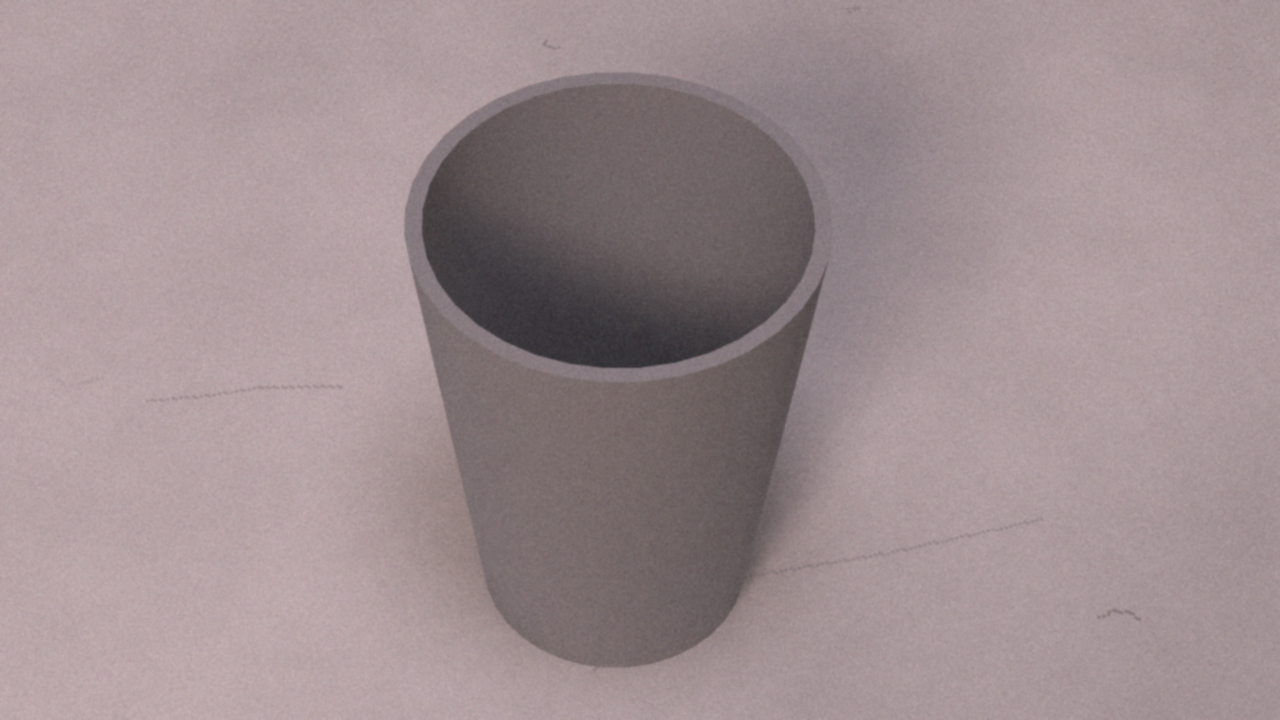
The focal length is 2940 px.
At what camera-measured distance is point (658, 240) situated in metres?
0.55

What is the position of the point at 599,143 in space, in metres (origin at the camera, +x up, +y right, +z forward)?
(0.039, -0.007, 0.532)

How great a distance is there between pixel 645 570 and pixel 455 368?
57mm

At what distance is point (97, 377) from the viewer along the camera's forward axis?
60.2cm

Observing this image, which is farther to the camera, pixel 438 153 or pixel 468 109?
pixel 468 109

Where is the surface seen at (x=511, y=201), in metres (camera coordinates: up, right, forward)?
(0.029, -0.023, 0.532)

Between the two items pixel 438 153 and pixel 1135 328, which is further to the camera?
pixel 1135 328

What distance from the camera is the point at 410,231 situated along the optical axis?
49.9 cm

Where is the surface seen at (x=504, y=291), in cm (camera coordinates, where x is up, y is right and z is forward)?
(1.3, -2.5, 54.4)

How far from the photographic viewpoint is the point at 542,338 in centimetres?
55.8

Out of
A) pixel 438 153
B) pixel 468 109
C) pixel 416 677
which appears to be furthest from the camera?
pixel 468 109

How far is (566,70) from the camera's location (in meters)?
0.66

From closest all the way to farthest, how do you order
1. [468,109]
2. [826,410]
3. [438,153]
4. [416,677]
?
[438,153] < [416,677] < [826,410] < [468,109]

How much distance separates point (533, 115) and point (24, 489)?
0.452 ft

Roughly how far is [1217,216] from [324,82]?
20.0 cm

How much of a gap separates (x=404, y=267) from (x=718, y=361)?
0.16 metres

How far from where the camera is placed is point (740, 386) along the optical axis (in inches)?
19.28

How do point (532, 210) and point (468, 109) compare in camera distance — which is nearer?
point (532, 210)

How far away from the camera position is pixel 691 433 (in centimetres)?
49.4

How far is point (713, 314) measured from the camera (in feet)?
1.81

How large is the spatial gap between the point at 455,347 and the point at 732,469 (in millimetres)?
56

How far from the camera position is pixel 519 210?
1.756ft

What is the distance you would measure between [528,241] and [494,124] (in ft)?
0.10
